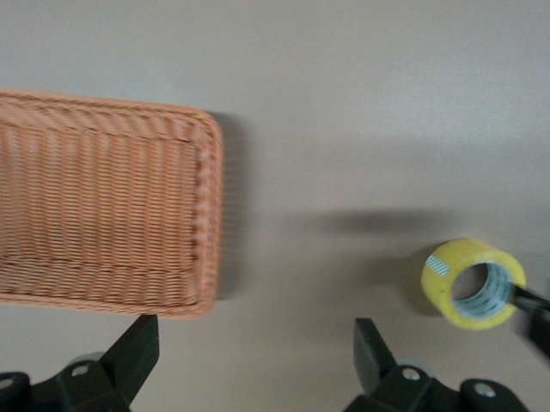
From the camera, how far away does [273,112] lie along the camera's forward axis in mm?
408

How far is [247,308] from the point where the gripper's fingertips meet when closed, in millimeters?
311

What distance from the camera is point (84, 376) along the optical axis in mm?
103

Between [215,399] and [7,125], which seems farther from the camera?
[215,399]

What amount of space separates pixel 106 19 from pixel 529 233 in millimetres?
602

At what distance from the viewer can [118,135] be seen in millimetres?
403

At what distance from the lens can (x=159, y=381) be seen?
0.487 m

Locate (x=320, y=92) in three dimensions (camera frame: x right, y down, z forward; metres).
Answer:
(0.052, -0.143, 0.404)

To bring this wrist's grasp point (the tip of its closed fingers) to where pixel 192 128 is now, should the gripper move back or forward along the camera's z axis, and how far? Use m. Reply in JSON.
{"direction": "forward", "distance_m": 0.201}

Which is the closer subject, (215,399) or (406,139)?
(406,139)

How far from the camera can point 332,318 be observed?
0.471 meters

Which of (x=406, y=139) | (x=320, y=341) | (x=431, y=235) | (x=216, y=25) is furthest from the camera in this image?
(x=320, y=341)

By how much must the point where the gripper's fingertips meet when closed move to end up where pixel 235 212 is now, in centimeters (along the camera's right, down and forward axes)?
(-4.4, -5.9, 26.9)

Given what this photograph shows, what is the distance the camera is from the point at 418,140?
16.52 inches

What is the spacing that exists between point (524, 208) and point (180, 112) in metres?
0.456

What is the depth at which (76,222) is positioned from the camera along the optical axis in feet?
1.411

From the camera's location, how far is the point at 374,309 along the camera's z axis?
47.0cm

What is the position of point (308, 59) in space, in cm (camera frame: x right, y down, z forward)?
(3.6, -17.9, 39.5)

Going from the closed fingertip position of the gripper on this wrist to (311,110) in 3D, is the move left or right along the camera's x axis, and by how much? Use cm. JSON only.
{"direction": "right", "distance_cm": 5.2}

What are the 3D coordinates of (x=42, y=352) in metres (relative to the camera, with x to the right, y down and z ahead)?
(-0.337, 0.205, 0.473)

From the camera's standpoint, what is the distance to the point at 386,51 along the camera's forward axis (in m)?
0.395

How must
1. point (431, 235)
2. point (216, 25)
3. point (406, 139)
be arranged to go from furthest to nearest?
point (431, 235) → point (406, 139) → point (216, 25)

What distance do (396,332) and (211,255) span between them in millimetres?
295

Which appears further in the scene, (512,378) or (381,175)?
(512,378)

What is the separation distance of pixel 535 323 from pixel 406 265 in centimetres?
15.3

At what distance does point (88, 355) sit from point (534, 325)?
0.561m

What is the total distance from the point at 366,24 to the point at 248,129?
185mm
